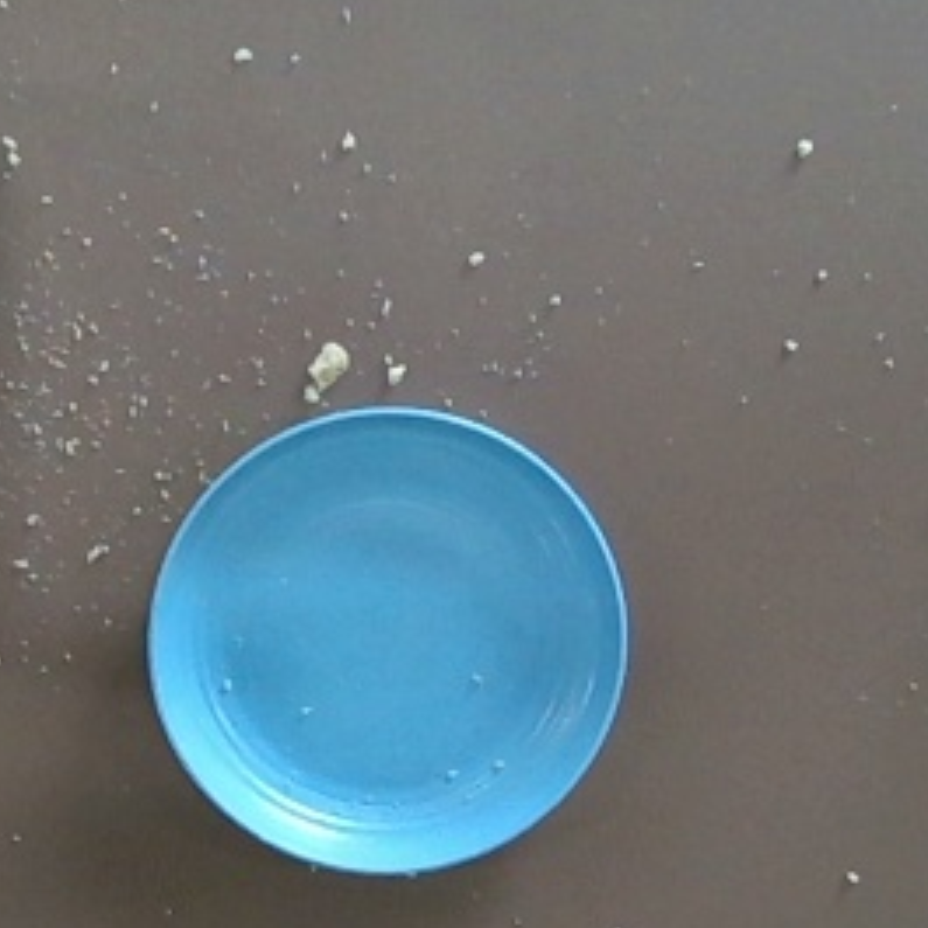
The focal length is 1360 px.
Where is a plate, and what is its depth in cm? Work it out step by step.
Pixel: (386, 628)
Edge pixels: (152, 640), (625, 640)
Span in the image = 625 - 152 = 473 px
Physical span: about 19.6 cm
Depth = focal length * physical span / span in the image = 1360 * 19.6 / 473 = 56.4 cm
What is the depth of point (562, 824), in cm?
60.0
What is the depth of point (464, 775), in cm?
58.9
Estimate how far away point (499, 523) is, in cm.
56.6
